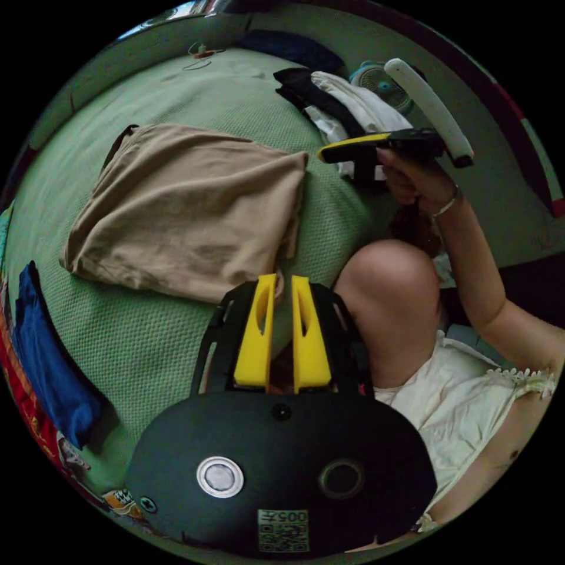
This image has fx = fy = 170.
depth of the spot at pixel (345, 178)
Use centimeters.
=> Maybe 33.0 cm.
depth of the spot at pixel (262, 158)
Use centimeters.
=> Maybe 27.4 cm.
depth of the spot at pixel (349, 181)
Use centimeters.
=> Maybe 33.2 cm.
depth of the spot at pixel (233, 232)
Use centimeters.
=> Maybe 25.3 cm.
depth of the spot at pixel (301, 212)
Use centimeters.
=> Maybe 29.2 cm.
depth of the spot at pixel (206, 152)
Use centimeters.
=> Maybe 24.0 cm.
